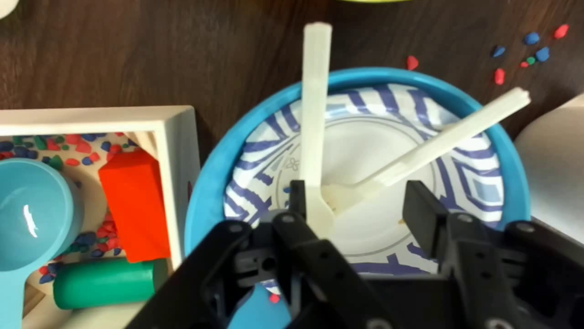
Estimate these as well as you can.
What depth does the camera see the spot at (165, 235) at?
approx. 191 mm
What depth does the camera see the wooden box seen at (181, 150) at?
approx. 174 mm
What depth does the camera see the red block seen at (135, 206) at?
approx. 183 mm
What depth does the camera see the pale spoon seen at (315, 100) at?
approx. 144 mm
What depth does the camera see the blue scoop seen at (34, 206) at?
approx. 189 mm
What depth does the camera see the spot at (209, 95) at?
approx. 206 mm
